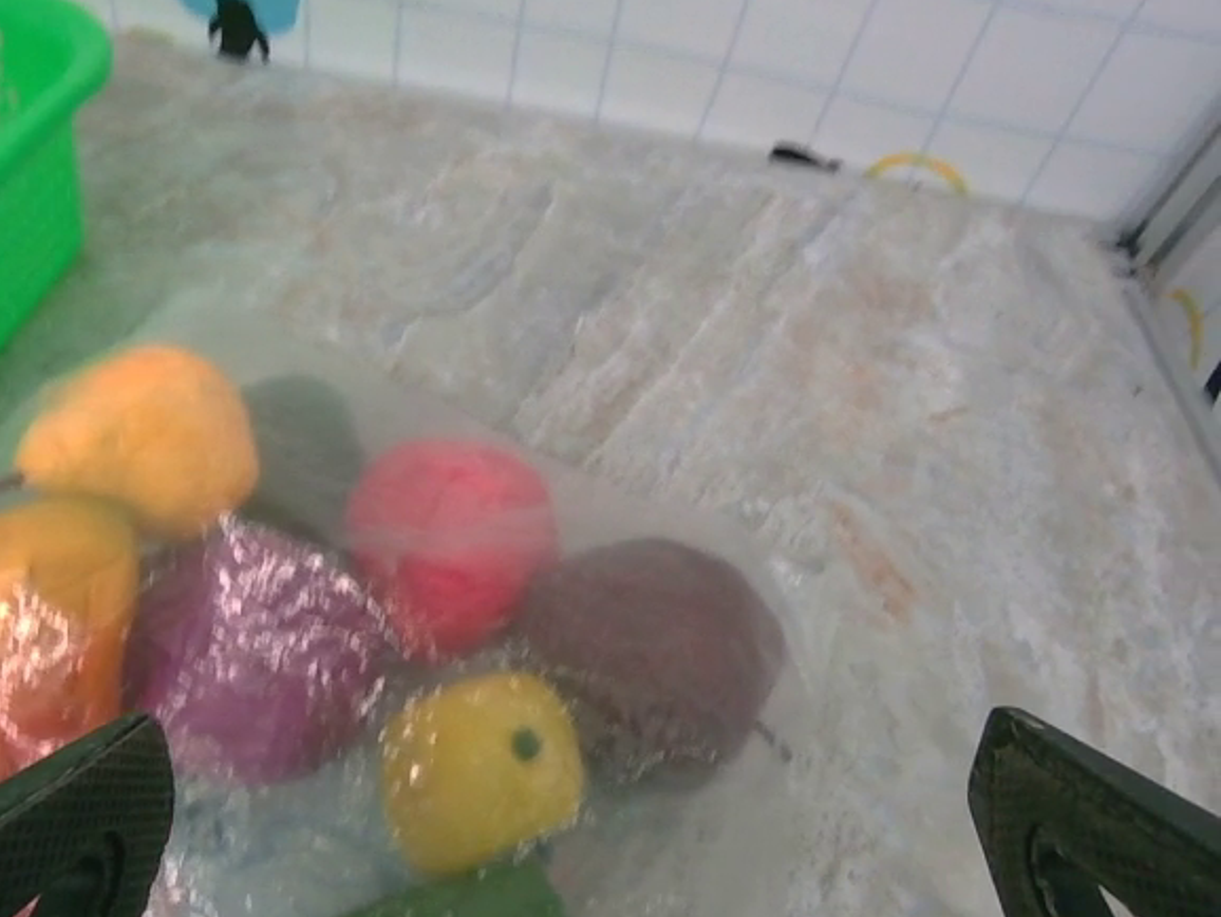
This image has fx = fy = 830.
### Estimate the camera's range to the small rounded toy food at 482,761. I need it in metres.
0.201 m

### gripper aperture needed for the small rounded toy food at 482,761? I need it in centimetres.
5.2 cm

